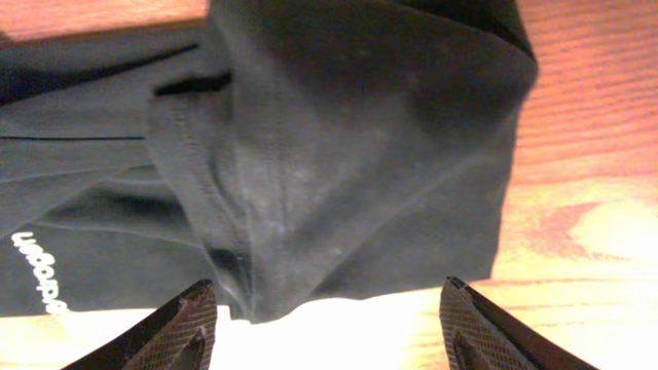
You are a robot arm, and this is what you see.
Straight-line range from the fingertips to the dark fabric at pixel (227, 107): 11.4 cm.
